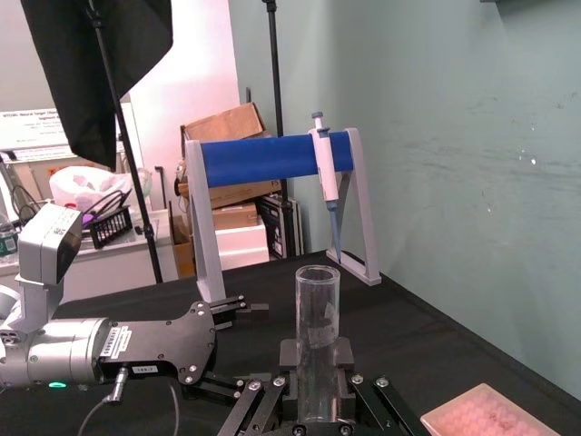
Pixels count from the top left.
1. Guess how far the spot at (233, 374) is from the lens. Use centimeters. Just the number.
45.0
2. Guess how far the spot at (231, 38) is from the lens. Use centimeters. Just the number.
247.4
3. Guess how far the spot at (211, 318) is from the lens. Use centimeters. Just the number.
34.4
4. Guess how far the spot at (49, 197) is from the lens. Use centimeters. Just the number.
151.8
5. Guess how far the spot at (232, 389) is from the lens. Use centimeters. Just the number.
29.3
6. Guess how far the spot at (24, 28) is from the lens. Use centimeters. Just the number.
215.2
